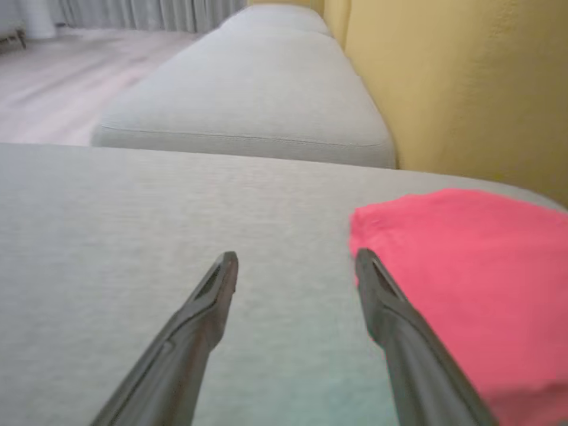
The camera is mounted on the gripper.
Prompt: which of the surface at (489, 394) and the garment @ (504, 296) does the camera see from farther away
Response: The garment @ (504, 296)

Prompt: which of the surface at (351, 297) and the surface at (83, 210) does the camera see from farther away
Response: The surface at (83, 210)

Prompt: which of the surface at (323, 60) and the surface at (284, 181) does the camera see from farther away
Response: The surface at (323, 60)

